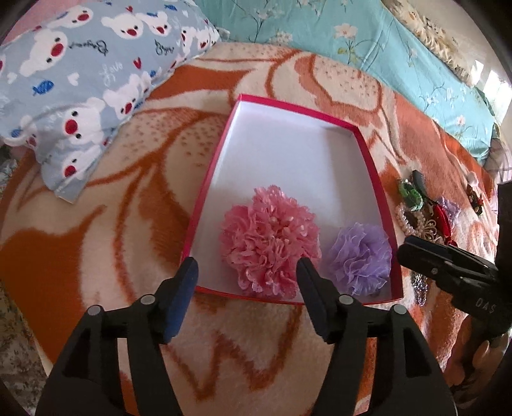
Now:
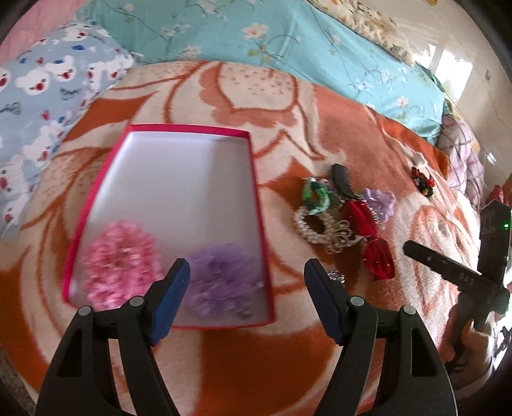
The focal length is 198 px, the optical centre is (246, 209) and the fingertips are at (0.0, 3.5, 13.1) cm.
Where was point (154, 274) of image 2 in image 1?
[317, 249]
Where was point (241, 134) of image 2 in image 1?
[349, 127]
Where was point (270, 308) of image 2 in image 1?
[394, 288]
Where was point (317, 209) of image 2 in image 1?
[416, 206]
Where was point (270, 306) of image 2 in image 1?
[395, 286]
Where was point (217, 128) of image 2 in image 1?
[328, 116]
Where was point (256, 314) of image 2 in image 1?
[383, 293]
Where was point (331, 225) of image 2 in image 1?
[423, 223]
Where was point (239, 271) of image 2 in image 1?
[382, 252]
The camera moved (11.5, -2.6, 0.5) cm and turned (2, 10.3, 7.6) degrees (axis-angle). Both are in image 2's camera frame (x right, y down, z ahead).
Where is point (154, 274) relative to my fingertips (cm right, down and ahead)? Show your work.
Match in image 1: (317, 249)
Lens distortion: too large to triangulate
Estimated depth: about 15.7 cm
Right of the camera: about -8.2 cm
Down from the camera: about 5.8 cm
From the fingertips = (right, down, depth) - fingertips = (-8.2, 5.8, 15.7) - (0.0, 3.5, 13.1) = (-8.2, 2.3, 2.6) cm
Is that point where the fingertips would close? no
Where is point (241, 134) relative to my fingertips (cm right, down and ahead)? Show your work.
Match in image 1: (349, 127)
Lens distortion: too large to triangulate
Estimated depth: about 31.8 cm
Right of the camera: about -0.8 cm
Down from the camera: about -12.7 cm
From the fingertips = (right, down, depth) - fingertips = (-0.8, -12.7, 31.8) - (0.0, 3.5, 13.1) = (-0.8, -16.2, 18.7) cm
Is that point where the fingertips would close? no
